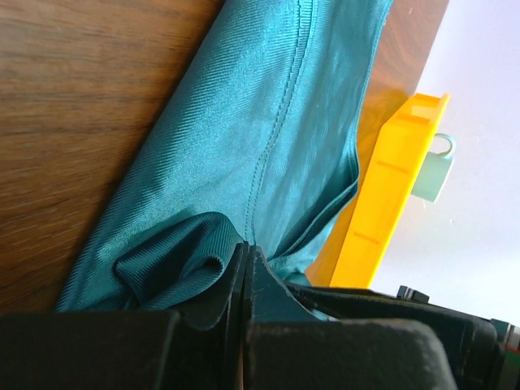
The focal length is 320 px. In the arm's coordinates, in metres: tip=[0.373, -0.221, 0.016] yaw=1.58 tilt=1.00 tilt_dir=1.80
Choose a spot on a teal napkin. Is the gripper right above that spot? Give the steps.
Teal napkin: at (248, 156)
Spot straight below the gripper: (233, 242)
Gap right in the image ≈ 0.013 m
Gap up in the image ≈ 0.041 m
Image right, in the arm's axes = (cos(yaw), sin(yaw)) = (cos(1.58), sin(1.58)) = (-0.009, 1.000)
Image up, in the arm's axes = (-sin(yaw), cos(yaw)) = (-1.000, -0.009)
Move = gap right · image right + gap up · image up = 0.013 · (-0.009, 1.000) + 0.041 · (-1.000, -0.009) = (-0.041, 0.013) m
New position = tip + move = (0.373, -0.221) + (-0.041, 0.013) = (0.332, -0.208) m
Length of the move = √((-0.041)² + 0.013²) = 0.043 m
Lined up (within 0.02 m)? 0.043 ≥ 0.02, so no
